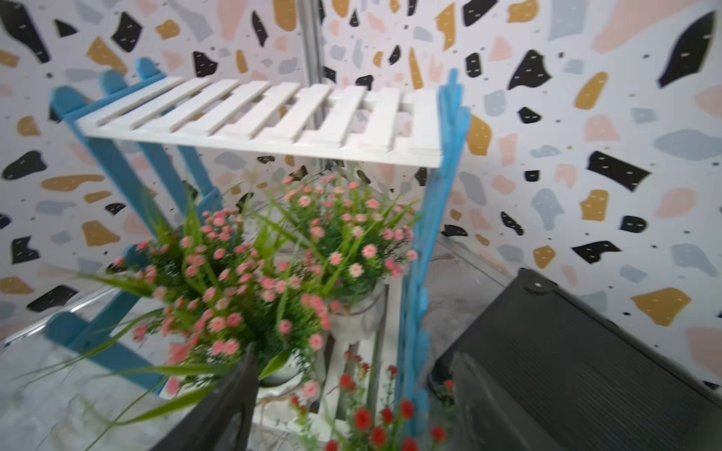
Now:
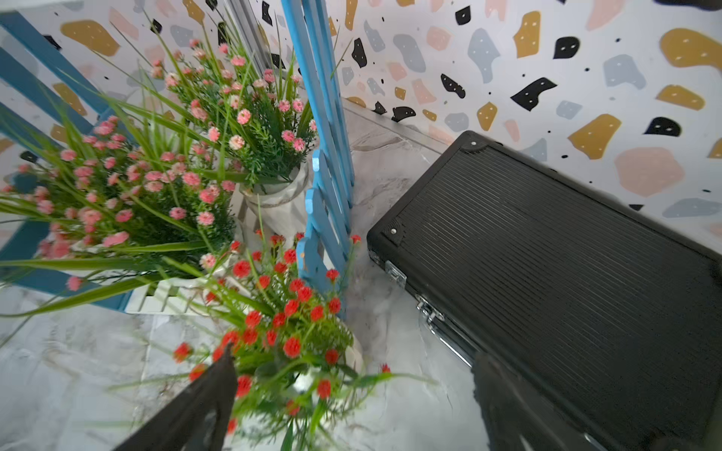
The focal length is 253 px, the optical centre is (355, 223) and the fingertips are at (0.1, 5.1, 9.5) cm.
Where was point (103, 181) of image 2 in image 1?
[215, 275]
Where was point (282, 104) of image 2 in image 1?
[386, 233]
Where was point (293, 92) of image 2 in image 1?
[396, 223]
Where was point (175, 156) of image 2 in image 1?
[287, 265]
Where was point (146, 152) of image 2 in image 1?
[258, 254]
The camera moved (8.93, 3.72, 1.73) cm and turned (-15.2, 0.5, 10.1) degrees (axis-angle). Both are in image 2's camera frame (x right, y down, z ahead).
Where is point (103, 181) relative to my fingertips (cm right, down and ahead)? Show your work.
Match in image 1: (215, 275)
Lens distortion: small
Without the rotation = (215, 275) rotated by (15.2, -0.5, -10.1) degrees = (222, 231)
Disparity in x = 222 − 103 = 119 px
Pixels from centre = 222 − 355 = -133 px
Depth = (focal length × move right − pixels from centre × move ahead) ÷ disparity = (253 × 8.93 − (-133) × 1.73) ÷ 119 = (2259.29 − (-230.09)) ÷ 119 = 2489.38 ÷ 119 = 20.9 cm
Right of the camera ≈ -20.9 cm
Down from the camera ≈ -3.3 cm
From the fingertips = (right, down, depth) − fingertips = (-20.9, -3.3, 20.9) − (0.1, 5.1, 9.5) = (-21.0, -8.4, 11.4) cm
Between the fingers? no
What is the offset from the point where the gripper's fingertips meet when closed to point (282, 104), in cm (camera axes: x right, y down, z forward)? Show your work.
Match in image 1: (386, 233)
Lens distortion: small
Without the rotation = (386, 233) rotated by (15.2, -0.5, -10.1) degrees = (380, 160)
Disparity in x = 380 − 282 = 98 px
Pixels from centre = 380 − 355 = 25 px
Depth = (focal length × move right − pixels from centre × move ahead) ÷ disparity = (253 × 8.93 − 25 × 1.73) ÷ 98 = (2259.29 − 43.25) ÷ 98 = 2216.04 ÷ 98 = 22.6 cm
Right of the camera ≈ -6.6 cm
Down from the camera ≈ -10.0 cm
From the fingertips = (right, down, depth) − fingertips = (-6.6, -10.0, 22.6) − (0.1, 5.1, 9.5) = (-6.7, -15.1, 13.1) cm
Between the fingers? no
